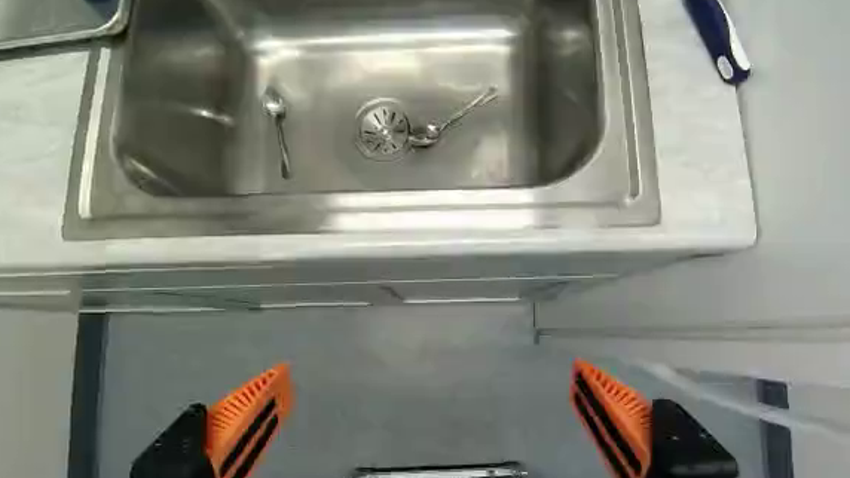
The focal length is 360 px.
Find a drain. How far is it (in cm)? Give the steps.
Location: (382, 126)
Opposite edges: (383, 98), (383, 161)
Size in pixels = 161 - 98 = 63 px
Real size ~ 11.0 cm
Distance = focal length * real size / size in pixels = 360 * 11.0 / 63 = 62.9 cm
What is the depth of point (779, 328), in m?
0.328
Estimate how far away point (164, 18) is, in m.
0.436
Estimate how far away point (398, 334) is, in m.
1.204
